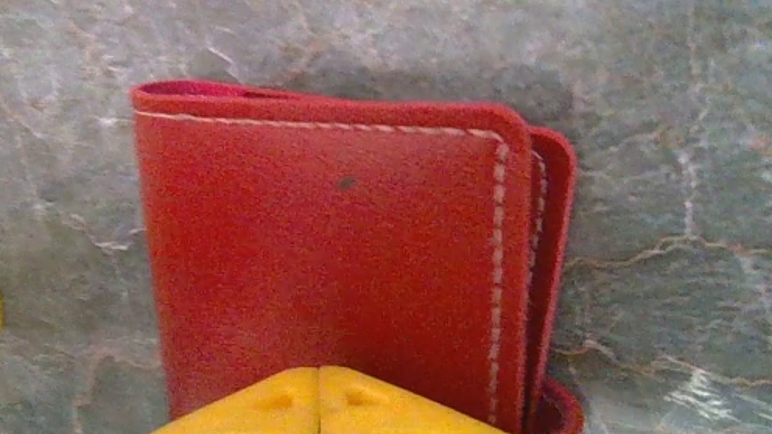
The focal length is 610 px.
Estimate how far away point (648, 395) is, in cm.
9.2
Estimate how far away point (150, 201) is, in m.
0.110
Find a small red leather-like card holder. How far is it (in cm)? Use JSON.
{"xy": [372, 237], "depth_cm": 8.8}
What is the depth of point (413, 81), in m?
0.098
